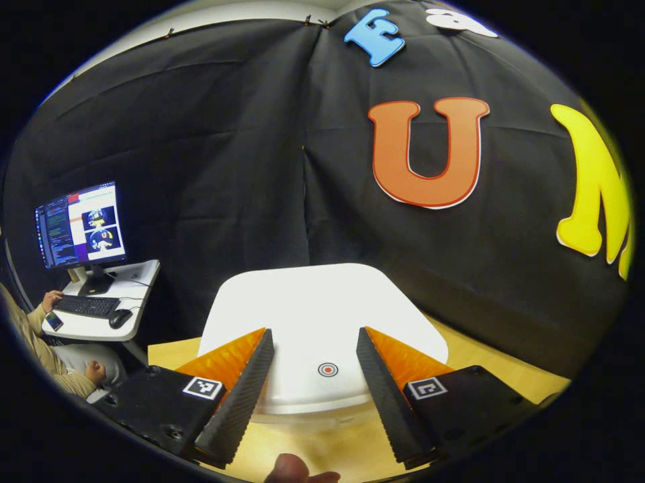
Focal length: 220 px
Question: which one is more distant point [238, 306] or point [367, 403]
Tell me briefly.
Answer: Point [238, 306] is the more distant one.

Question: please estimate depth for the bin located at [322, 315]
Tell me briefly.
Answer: Roughly 6.8 inches.

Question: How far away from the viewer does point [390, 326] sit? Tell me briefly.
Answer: That's 6.2 inches.

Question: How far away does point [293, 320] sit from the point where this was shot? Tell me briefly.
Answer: Roughly 6.6 inches from the viewpoint.

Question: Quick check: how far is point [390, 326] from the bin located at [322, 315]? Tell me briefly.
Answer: My estimate is 2.3 inches.

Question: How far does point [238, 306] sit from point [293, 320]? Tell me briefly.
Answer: Around 2.2 inches, point to point.

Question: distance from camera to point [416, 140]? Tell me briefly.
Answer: That's 15.1 inches.

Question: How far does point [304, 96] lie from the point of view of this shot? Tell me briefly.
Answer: Roughly 22.6 inches.

